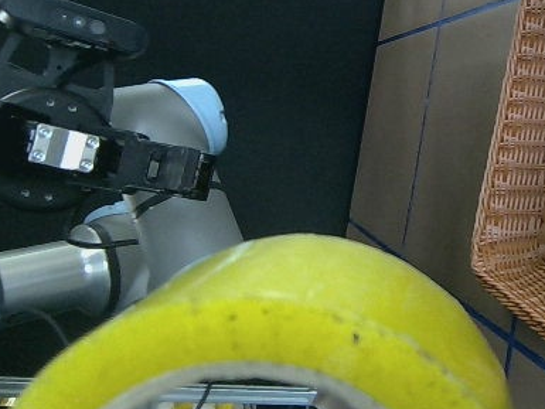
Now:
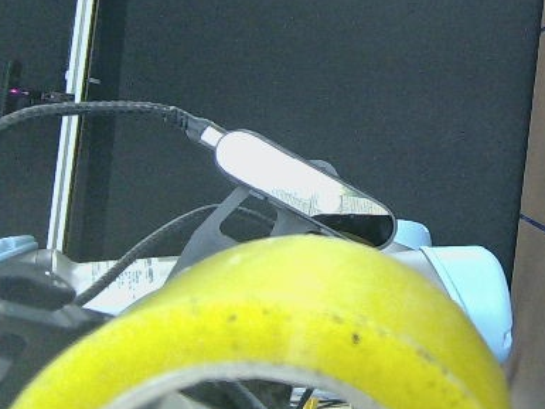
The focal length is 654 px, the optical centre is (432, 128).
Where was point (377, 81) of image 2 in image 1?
[211, 82]
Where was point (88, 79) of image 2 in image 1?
out of view
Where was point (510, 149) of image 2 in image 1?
[343, 155]
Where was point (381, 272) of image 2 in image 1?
on the gripper
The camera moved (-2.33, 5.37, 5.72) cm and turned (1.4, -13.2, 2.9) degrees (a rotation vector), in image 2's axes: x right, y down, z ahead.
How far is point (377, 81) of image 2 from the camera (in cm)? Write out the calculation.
In image 1: (211, 82)
Lens distortion: small
Without the rotation = (211, 82) rotated by (-1.4, 13.2, -2.9) degrees = (368, 107)
Parallax in y = 107 - 81 = 26 px
Pixels from centre = 107 - 128 = -21 px
Depth = (focal length * move down - pixels from centre * move ahead) / parallax = (654 * 5.37 - (-21) * 5.72) / 26 = (3511.98 - (-120.12)) / 26 = 3632.1 / 26 = 139.7 cm
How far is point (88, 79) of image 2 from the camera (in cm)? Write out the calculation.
In image 1: out of view, so can't triangulate
Depth: about 129.6 cm
